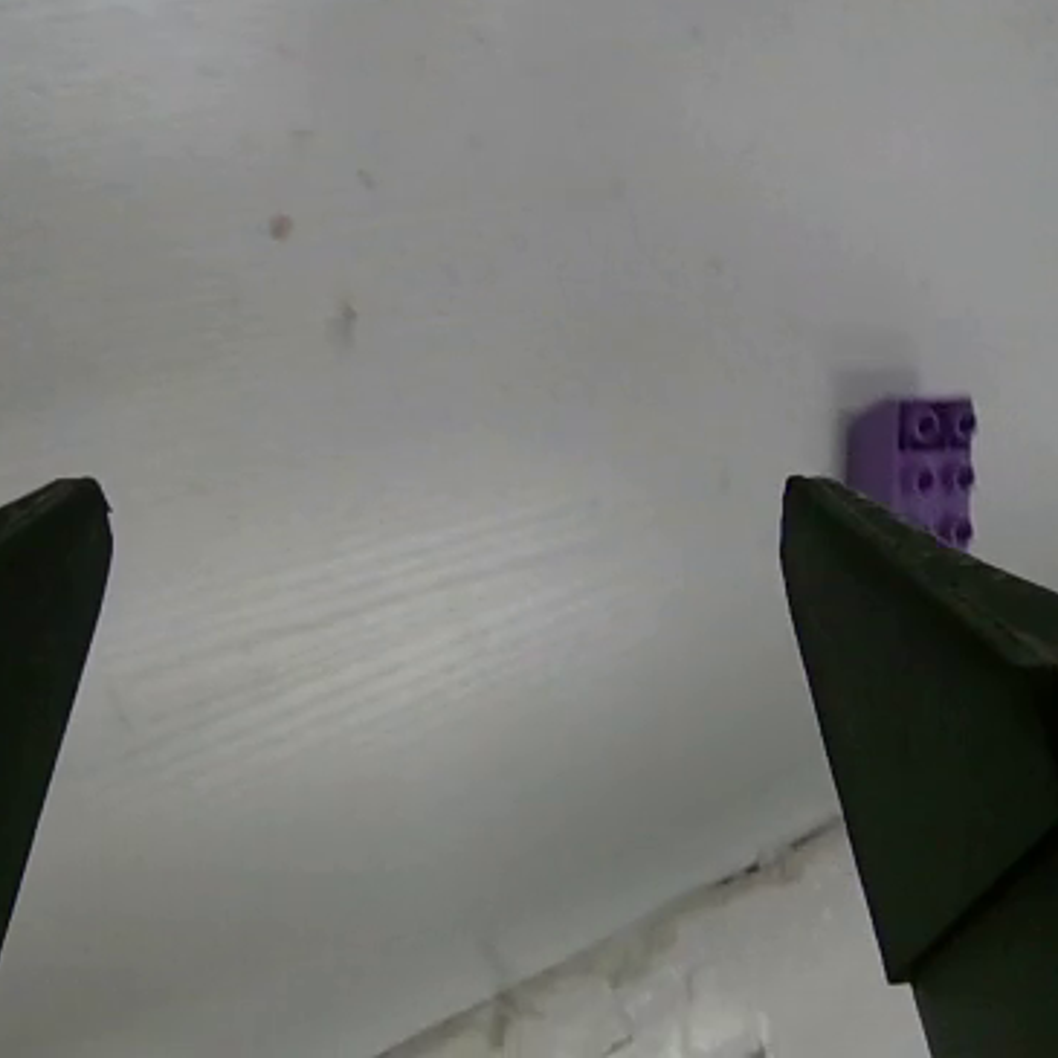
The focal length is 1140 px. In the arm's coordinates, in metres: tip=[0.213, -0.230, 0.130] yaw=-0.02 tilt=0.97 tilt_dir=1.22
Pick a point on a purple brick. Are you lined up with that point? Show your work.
Purple brick: pixel (908, 442)
Where the gripper would land if it went straight down: (229, 451)
Error right in the picture: about 0.189 m
Error up in the picture: about -0.003 m
Picture right, in the arm's axes = (cos(yaw), sin(yaw)) = (cos(-0.02), sin(-0.02)) = (1.000, -0.020)
Picture up, in the arm's axes = (-sin(yaw), cos(yaw)) = (0.020, 1.000)
Move = error right * picture right + error up * picture up = 0.189 * (1.000, -0.020) + (-0.003) * (0.020, 1.000) = (0.189, -0.007) m
Target = tip + move = (0.213, -0.230) + (0.189, -0.007) = (0.402, -0.237) m
Distance to move = sqrt(0.189^2 + (-0.007)^2) = 0.189 m
Lined up (within 0.02 m)? 0.189 >= 0.02, so no
